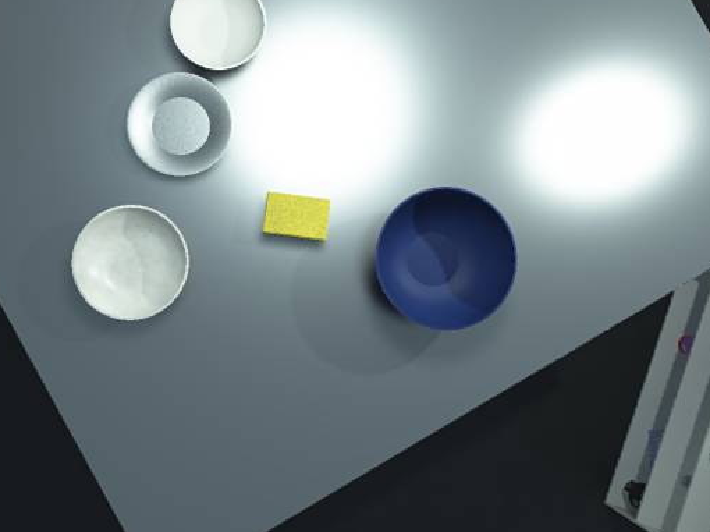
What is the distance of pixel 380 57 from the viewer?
0.865m

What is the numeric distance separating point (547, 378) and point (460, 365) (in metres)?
1.091

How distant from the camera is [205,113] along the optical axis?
82.2 centimetres

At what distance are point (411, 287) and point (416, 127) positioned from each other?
223mm

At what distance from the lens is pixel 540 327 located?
893mm

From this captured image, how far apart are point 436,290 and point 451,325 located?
6.6 centimetres

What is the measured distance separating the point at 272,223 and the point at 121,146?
230mm

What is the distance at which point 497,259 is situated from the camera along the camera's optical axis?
848 millimetres

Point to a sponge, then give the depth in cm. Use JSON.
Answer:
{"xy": [295, 216], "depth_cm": 81.8}

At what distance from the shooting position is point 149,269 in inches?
31.78

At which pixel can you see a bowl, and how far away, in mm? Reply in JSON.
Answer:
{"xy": [130, 262], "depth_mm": 803}

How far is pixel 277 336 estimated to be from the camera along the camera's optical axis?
836 millimetres

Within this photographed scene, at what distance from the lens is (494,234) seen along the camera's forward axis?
2.768 feet

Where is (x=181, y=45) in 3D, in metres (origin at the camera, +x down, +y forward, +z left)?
(-0.293, 0.798, 0.231)

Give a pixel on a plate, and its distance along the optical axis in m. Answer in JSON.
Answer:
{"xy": [180, 124], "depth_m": 0.816}

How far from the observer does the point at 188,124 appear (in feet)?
2.684

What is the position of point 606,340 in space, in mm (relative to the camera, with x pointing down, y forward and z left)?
(215, 1898, -725)
